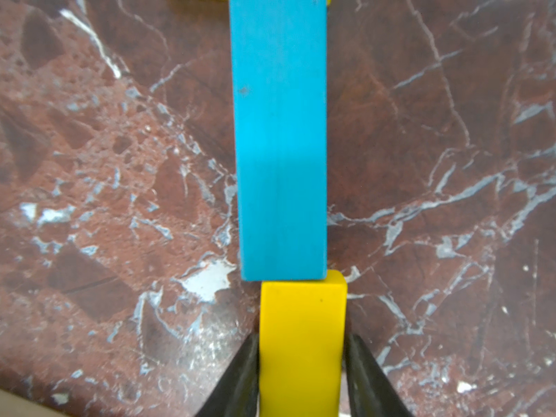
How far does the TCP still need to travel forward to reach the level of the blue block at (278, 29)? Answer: 0.024 m
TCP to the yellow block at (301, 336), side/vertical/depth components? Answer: left: 0.001 m, up: 0.016 m and back: 0.009 m
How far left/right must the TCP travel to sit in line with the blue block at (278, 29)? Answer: left: 0.008 m
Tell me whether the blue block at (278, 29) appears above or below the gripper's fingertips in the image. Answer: above
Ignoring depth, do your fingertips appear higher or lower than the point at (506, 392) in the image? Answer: higher
